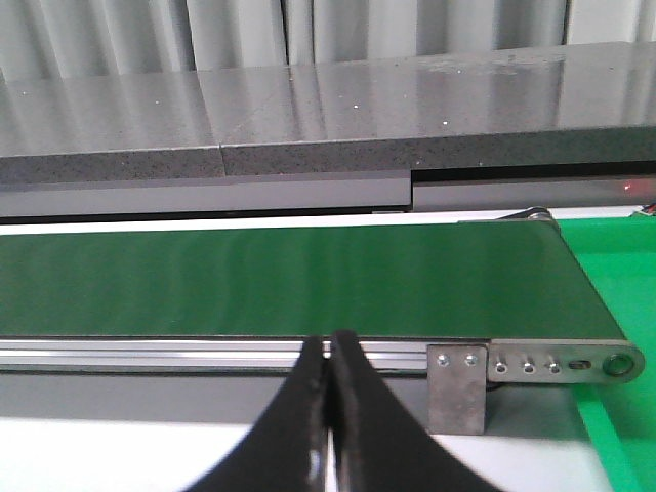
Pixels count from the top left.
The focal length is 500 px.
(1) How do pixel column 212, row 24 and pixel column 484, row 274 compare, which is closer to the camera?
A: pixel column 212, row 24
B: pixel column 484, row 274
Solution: B
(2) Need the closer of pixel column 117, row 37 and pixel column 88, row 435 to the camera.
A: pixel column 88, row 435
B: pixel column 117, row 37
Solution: A
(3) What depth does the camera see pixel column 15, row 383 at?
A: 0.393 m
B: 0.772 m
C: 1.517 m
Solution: A
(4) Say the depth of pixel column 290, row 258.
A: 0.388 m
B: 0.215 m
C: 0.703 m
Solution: A
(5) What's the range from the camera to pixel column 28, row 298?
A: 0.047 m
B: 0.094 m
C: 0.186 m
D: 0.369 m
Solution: D
